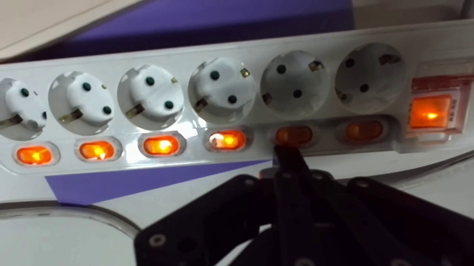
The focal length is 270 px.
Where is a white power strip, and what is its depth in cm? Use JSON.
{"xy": [407, 49], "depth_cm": 14.6}
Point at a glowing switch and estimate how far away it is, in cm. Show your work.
Position in the image: (430, 106)
Endpoints: (411, 111), (449, 111)
Span in the image = 449 - 411 = 38 px
Actual span ≈ 2.2 cm
Depth = focal length × actual span / span in the image = 270 × 2.2 / 38 = 15.6 cm
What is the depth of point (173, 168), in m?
0.215
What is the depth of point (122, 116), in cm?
16.4
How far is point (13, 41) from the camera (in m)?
0.187
